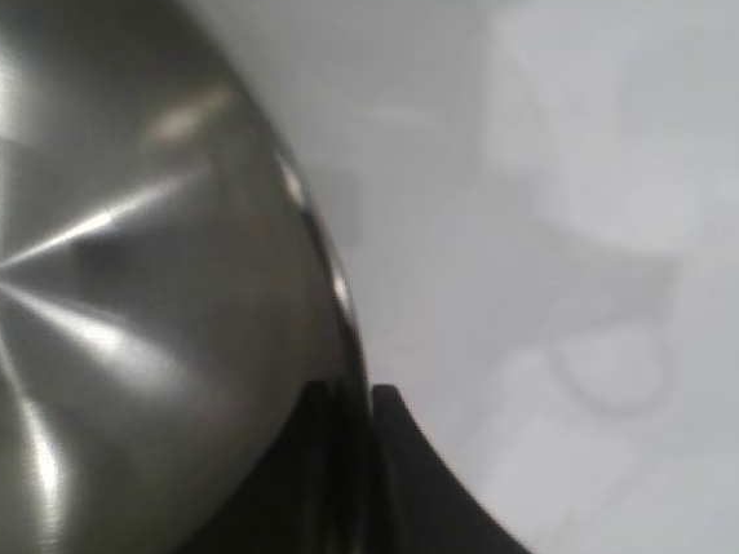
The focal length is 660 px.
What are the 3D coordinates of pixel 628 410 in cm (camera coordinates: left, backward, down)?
(-8.0, -20.9, 4.1)

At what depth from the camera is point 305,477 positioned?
88mm

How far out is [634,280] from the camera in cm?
19.7

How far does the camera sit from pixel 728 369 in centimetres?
20.4

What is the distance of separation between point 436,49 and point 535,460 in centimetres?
13.1

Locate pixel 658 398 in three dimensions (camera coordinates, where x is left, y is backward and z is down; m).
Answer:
(-0.088, -0.207, 0.037)

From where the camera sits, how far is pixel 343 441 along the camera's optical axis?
100mm

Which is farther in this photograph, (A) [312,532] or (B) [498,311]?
(B) [498,311]

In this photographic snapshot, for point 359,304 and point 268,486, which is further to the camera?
point 359,304

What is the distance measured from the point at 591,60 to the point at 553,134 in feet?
0.070

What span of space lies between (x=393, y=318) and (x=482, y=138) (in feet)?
0.196

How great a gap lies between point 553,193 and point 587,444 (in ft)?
0.269

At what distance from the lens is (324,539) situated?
0.253ft

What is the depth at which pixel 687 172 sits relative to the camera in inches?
7.37

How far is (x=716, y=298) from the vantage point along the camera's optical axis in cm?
19.7

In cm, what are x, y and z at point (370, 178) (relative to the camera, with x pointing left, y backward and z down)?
(0.0, -19.1, -2.8)

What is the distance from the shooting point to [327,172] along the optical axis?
191 mm

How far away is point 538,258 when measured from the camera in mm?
196

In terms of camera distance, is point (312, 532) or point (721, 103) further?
point (721, 103)

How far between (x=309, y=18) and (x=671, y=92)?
10.0cm

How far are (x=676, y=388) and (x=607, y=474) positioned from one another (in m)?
0.035
